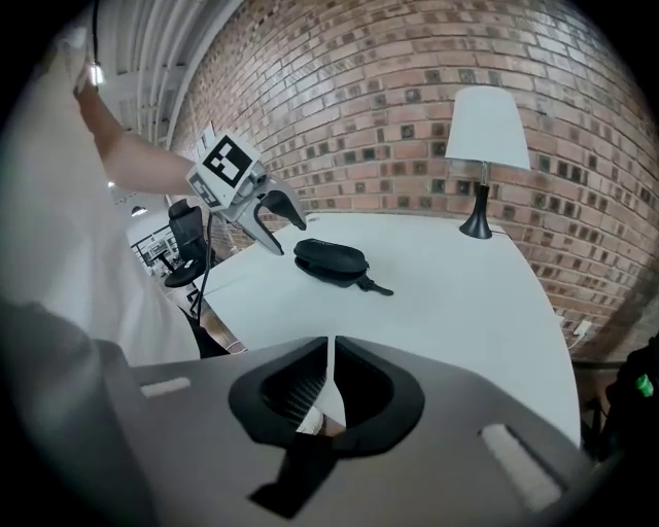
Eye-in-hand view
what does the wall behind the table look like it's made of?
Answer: The wall looks like it's made of brick.
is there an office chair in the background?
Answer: Yes, there's a dark office chair in the background on the left.
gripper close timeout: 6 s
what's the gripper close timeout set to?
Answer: 6 seconds
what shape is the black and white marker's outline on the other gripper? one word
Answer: Square
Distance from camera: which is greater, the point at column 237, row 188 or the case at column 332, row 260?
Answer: That would be the case at column 332, row 260.
